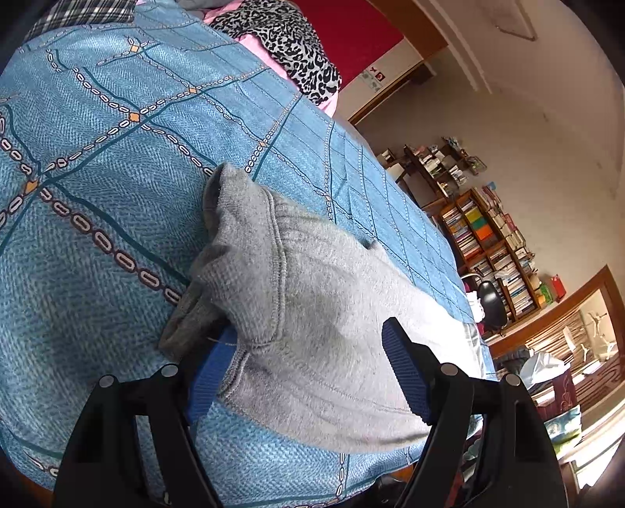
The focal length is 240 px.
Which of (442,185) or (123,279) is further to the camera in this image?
(442,185)

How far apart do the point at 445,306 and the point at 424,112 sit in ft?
15.328

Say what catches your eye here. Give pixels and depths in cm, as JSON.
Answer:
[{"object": "blue patterned bedspread", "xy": [117, 164], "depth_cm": 12.0}]

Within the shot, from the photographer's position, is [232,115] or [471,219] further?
[471,219]

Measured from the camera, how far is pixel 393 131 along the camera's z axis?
13.539 feet

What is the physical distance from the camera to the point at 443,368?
0.234 feet

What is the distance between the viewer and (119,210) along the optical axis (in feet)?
0.338

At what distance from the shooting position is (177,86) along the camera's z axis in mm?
210

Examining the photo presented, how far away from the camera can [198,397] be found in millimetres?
64

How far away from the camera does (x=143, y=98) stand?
16.2 centimetres

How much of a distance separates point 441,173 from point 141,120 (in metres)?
3.589

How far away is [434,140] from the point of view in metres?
3.273

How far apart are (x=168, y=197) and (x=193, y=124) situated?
121 mm

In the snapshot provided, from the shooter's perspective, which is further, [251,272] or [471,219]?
[471,219]

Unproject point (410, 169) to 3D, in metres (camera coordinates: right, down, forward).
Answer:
(1.652, -1.446, 3.517)

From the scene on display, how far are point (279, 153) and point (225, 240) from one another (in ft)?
0.805

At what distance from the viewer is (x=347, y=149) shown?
0.632m

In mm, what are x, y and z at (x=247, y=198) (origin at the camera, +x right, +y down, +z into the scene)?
(-40, -38, 149)
